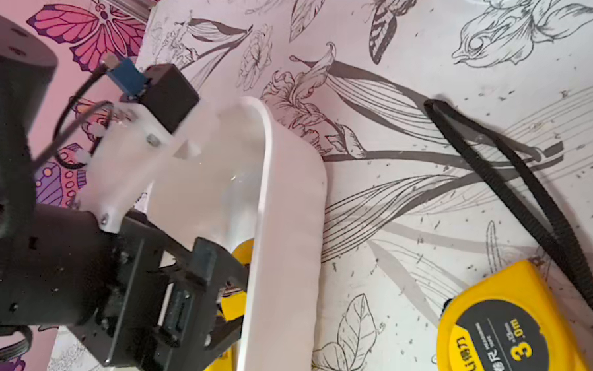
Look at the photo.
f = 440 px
the spot at pixel [126, 76] or the spot at pixel [397, 39] farther away: The spot at pixel [397, 39]
the spot at pixel [1, 43] vs the spot at pixel [407, 272] nearer: The spot at pixel [1, 43]
deeper object, the spot at pixel [148, 12] vs the spot at pixel [384, 354]: The spot at pixel [148, 12]
d(the spot at pixel [407, 272], the spot at pixel [1, 43]): 20.9cm
